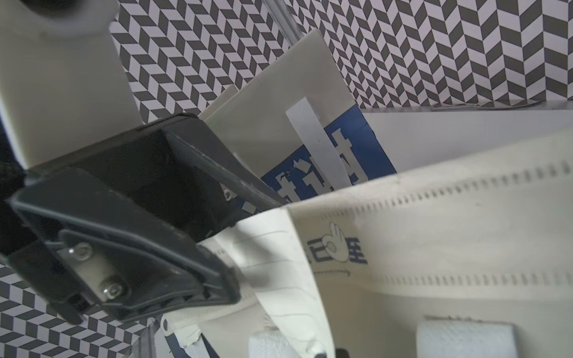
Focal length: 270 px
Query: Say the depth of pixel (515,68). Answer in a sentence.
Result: The estimated depth of pixel (515,68) from the camera is 368 millimetres.
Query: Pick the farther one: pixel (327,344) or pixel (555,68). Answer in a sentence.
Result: From the camera's viewpoint, the farther of pixel (327,344) and pixel (555,68) is pixel (555,68).
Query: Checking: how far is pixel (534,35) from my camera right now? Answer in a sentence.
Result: The camera is separated from pixel (534,35) by 329 millimetres.
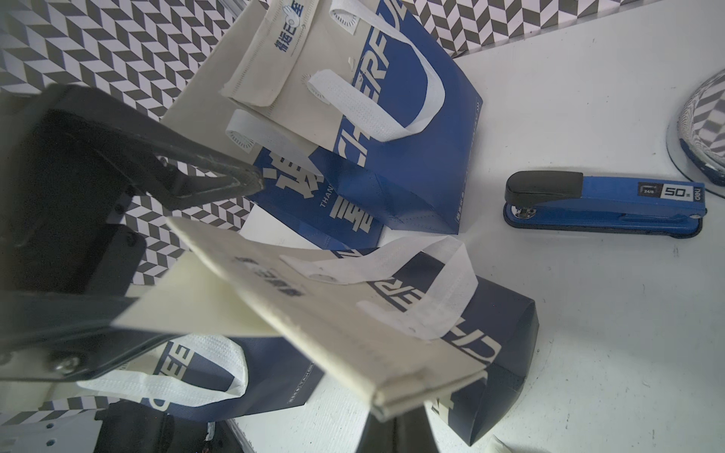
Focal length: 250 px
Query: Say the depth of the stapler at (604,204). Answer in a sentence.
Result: The estimated depth of the stapler at (604,204) from the camera is 221 millimetres.
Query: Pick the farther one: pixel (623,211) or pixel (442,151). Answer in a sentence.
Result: From the camera's viewpoint, the farther of pixel (623,211) and pixel (442,151) is pixel (442,151).
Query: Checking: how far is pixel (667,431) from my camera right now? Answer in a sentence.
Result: The camera is separated from pixel (667,431) by 182 millimetres.
